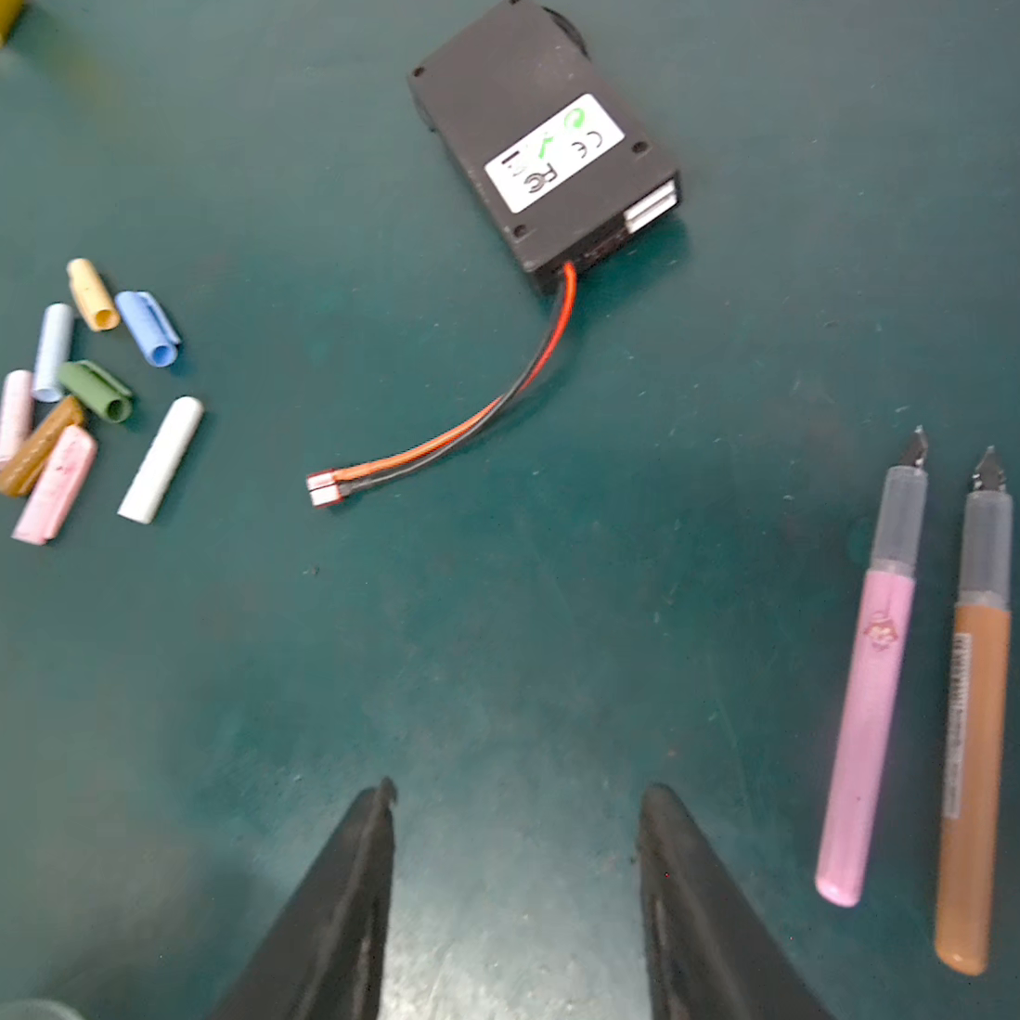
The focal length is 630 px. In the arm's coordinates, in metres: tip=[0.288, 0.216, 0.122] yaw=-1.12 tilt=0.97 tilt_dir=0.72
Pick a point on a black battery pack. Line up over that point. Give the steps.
Black battery pack: pixel (546, 140)
Going straight down, the gripper lands at: (641, 805)
Gap right in the image ≈ -0.010 m
Gap up in the image ≈ 0.228 m
Image right, in the arm's axes = (cos(yaw), sin(yaw)) = (cos(-1.12), sin(-1.12)) = (0.436, -0.900)
Image up, in the arm's axes = (-sin(yaw), cos(yaw)) = (0.900, 0.436)
Move = gap right × image right + gap up × image up = -0.010 × (0.436, -0.900) + 0.228 × (0.900, 0.436) = (0.201, 0.108) m
Goal = tip + move = (0.288, 0.216) + (0.201, 0.108) = (0.489, 0.324) m
Length of the move = √(0.201² + 0.108²) = 0.228 m
Lined up before the move (within 0.02 m)? 0.228 ≥ 0.02, so no
